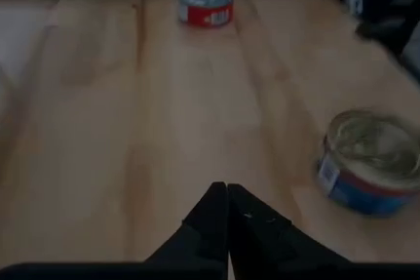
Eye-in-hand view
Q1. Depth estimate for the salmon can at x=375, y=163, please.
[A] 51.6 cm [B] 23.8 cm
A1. [B] 23.8 cm

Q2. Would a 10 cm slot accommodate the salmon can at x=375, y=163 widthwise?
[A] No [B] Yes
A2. [B] Yes

